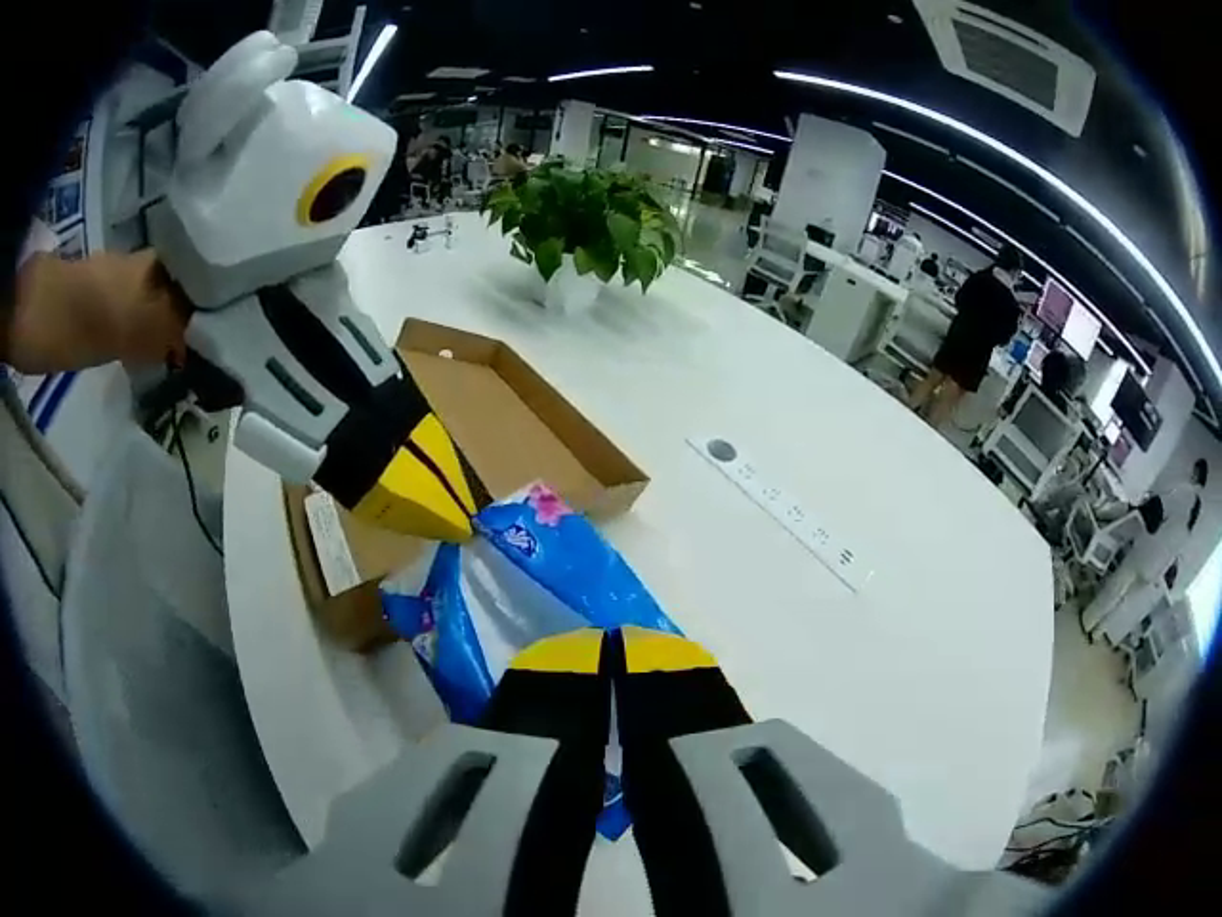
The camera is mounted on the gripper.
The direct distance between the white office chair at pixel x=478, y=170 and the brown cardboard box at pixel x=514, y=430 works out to 616.9 centimetres.
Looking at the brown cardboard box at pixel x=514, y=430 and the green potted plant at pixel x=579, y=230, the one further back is the green potted plant.
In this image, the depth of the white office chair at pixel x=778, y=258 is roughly 282.5 centimetres.
